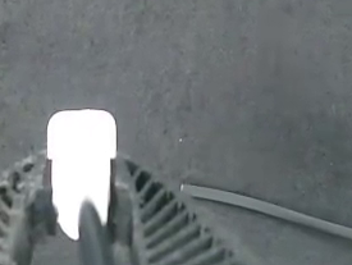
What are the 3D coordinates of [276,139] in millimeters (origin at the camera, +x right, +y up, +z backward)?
(39, -3, -236)

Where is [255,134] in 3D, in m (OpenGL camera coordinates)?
(0.031, -0.001, -0.235)

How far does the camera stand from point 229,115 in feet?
0.770

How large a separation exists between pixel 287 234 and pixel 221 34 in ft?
0.269

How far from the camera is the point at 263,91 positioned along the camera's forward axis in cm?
23.7

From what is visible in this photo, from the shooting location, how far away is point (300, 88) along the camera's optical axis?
0.238m

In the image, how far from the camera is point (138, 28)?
23.2 centimetres

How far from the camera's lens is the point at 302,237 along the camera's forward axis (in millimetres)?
236

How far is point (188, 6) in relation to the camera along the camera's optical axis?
0.235 metres

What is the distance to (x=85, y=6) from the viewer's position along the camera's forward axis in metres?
0.230

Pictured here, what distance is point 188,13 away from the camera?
0.235 m

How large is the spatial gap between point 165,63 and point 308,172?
70 mm

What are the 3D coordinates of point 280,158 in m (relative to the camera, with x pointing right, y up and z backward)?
(0.041, -0.010, -0.236)

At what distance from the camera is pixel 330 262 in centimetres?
23.6
